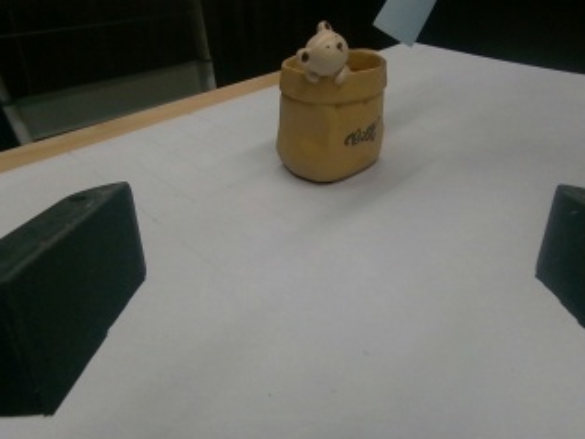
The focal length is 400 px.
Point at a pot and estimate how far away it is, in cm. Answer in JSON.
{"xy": [332, 119], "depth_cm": 27.0}
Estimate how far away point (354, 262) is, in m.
0.230
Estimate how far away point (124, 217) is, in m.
0.084
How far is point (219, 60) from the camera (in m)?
1.829
